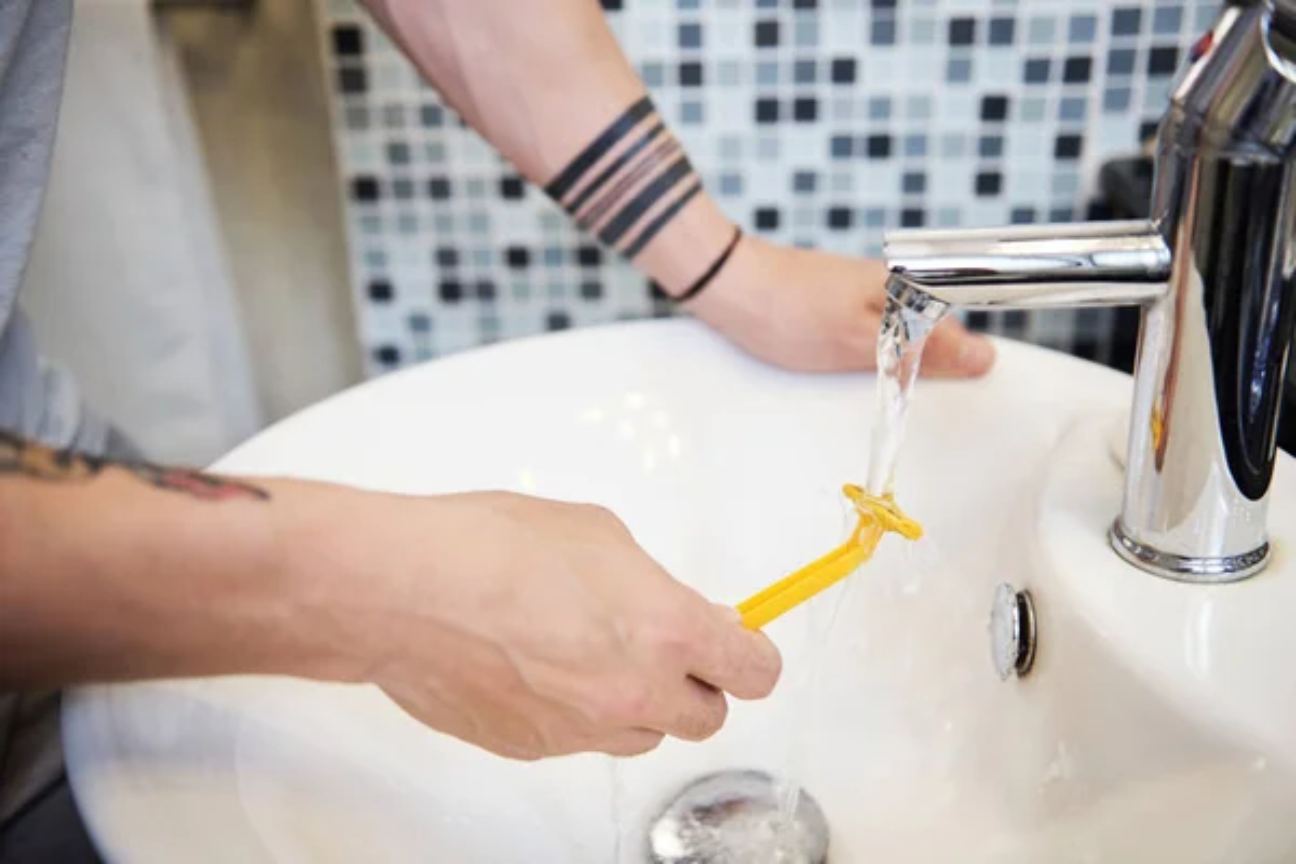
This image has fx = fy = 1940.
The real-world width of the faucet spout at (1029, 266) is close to 3cm.
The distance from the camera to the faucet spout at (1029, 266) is 63cm.
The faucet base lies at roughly 67cm from the camera.
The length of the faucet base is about 5cm.
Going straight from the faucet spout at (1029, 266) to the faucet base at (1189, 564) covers 12cm.
